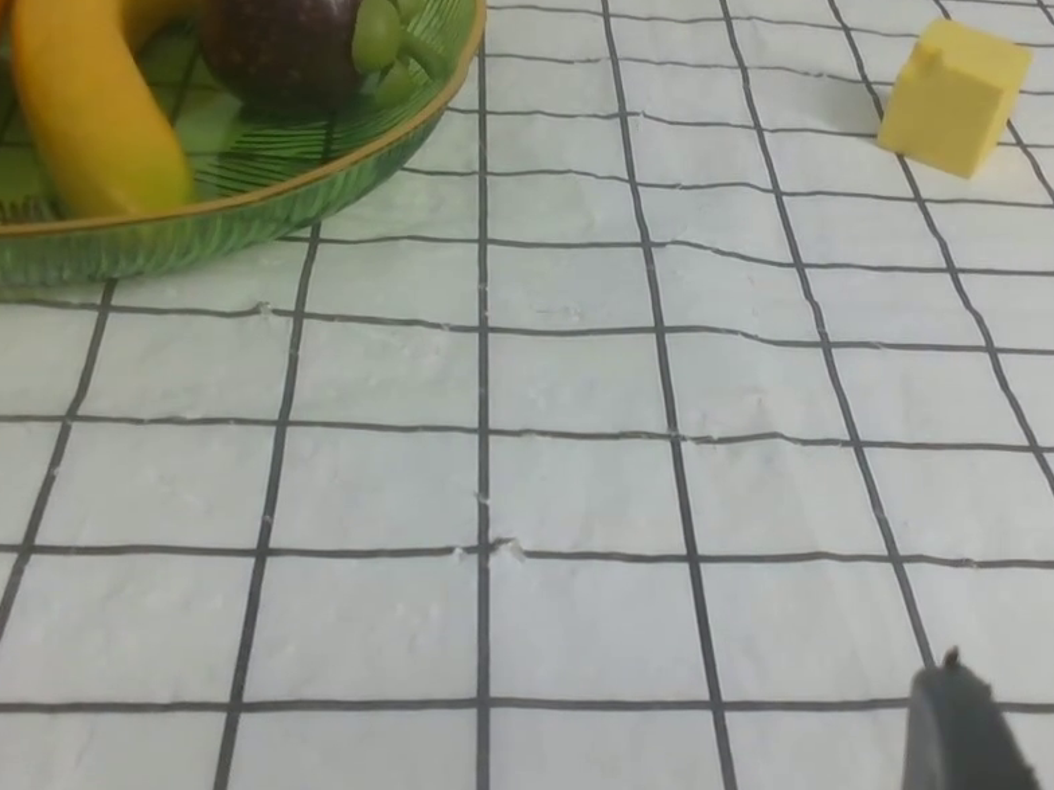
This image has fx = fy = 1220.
Prompt: is the yellow cube thinner than 3 inches across
Response: Yes

